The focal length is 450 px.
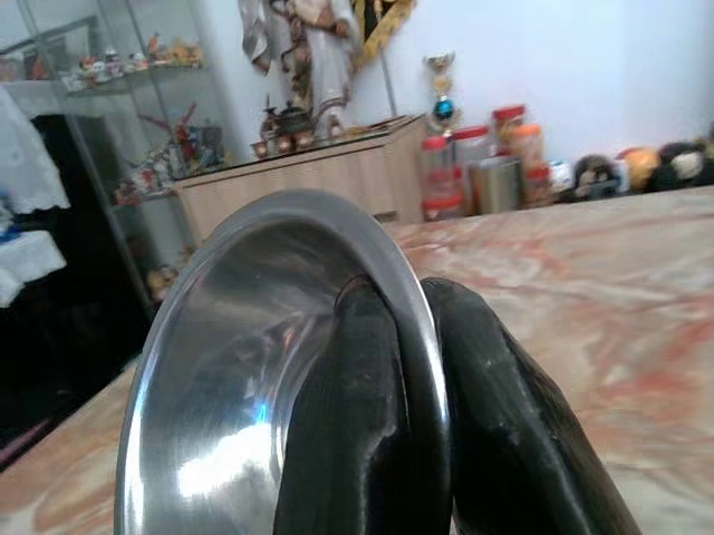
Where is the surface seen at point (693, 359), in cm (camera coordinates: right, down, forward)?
(25.7, 7.0, 34.1)

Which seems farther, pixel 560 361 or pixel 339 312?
pixel 560 361

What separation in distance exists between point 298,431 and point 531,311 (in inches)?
17.34

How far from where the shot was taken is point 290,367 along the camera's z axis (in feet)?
0.50

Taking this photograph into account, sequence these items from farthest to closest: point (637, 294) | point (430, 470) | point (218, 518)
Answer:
point (637, 294)
point (218, 518)
point (430, 470)

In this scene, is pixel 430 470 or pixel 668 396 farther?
pixel 668 396

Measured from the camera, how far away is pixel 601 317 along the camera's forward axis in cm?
42.3

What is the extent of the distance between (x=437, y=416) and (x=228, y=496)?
10.5cm

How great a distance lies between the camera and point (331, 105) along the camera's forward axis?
125.3 cm

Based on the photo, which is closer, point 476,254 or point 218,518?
point 218,518

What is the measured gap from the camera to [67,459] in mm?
408

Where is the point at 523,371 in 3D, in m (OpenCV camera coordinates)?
(0.024, 0.015, 0.064)

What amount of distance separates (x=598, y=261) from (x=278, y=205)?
522mm

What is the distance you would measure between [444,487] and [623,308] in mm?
438

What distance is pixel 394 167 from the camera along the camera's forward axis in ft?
3.24

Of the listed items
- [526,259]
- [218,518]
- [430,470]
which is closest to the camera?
[430,470]

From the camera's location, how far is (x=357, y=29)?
1.29 metres

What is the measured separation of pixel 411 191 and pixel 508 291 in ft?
2.08

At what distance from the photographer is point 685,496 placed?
0.798 feet

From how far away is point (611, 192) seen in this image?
1.25 metres

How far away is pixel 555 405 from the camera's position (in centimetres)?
6.1

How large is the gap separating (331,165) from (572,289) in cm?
63.5

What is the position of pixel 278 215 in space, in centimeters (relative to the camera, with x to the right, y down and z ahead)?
(-2.0, -1.3, 11.5)
